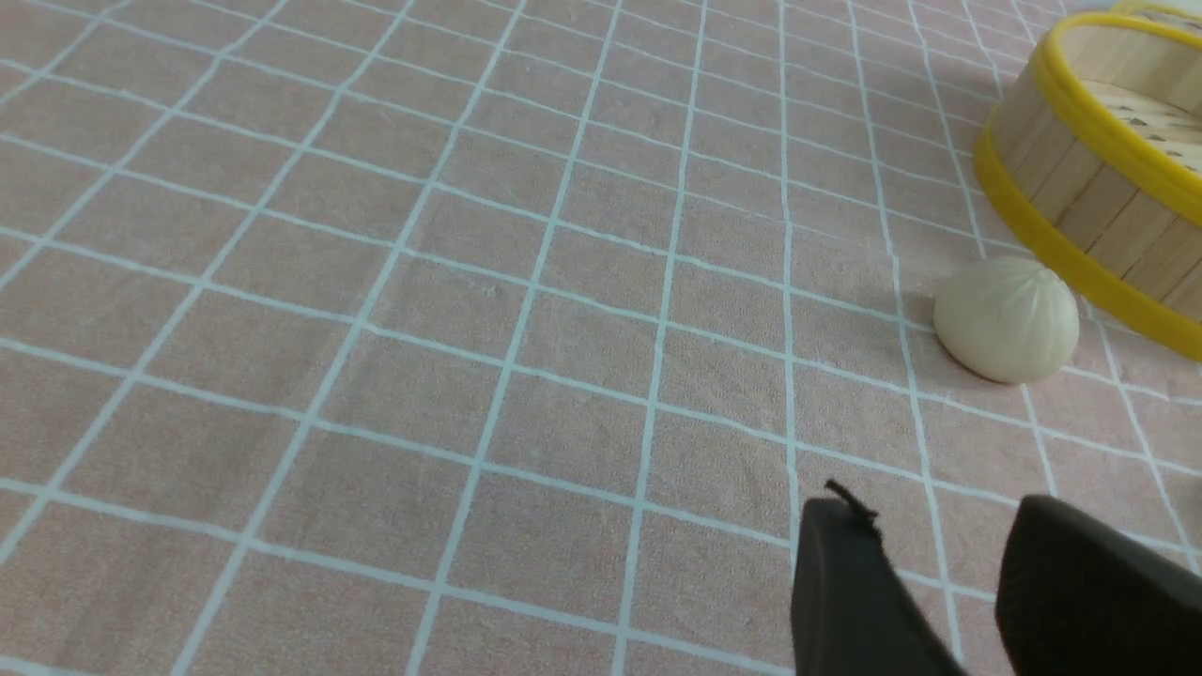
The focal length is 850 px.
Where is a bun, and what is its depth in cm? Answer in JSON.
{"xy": [1008, 320], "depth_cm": 31.1}
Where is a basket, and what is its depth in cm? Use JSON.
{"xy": [1080, 189], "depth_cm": 38.0}
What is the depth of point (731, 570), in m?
0.242
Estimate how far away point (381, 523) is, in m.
0.220
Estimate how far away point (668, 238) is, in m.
0.347
